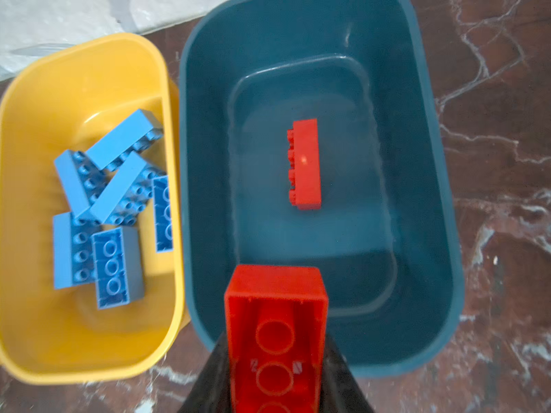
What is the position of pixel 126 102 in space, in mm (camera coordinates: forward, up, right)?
(245, 103, -158)

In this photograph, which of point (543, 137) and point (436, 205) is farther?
point (543, 137)

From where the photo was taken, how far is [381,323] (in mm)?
169

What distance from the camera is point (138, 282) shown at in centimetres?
21.3

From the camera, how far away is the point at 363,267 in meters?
0.194

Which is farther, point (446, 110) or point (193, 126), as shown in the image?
point (446, 110)

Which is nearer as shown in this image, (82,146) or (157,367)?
(157,367)

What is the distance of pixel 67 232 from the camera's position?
0.209m

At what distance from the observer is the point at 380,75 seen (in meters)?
0.196

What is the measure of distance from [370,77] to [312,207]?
12.0 cm

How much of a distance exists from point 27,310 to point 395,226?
12.21 inches

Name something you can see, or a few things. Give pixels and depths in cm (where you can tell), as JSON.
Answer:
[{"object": "blue tub", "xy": [425, 214], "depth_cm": 15.0}, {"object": "red brick", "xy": [276, 307]}]

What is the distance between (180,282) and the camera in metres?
0.153

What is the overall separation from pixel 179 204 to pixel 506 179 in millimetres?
255

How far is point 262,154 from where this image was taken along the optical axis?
0.221 m

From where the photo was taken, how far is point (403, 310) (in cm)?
16.5

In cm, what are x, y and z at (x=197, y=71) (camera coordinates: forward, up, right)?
(18.5, 10.1, -6.3)

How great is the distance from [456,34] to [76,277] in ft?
1.297
